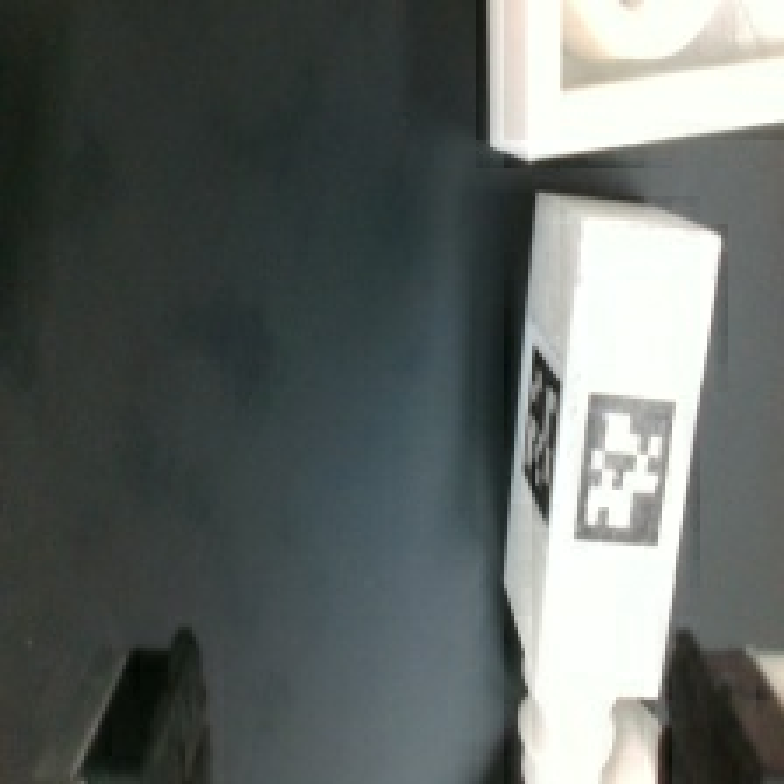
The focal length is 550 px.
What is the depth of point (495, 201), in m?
0.142
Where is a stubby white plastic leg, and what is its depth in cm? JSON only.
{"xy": [617, 295], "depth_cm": 11.8}
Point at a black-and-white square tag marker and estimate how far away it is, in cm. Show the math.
Position in the image: (628, 439)
Edge pixels: (582, 466), (666, 474)
Span in pixels = sqrt((666 - 582)^2 + (474 - 466)^2) = 84 px
Physical span ≈ 1.9 cm
Depth = focal length * physical span / span in pixels = 550 * 1.9 / 84 = 12.4 cm
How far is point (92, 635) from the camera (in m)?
0.152
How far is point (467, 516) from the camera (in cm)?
15.6
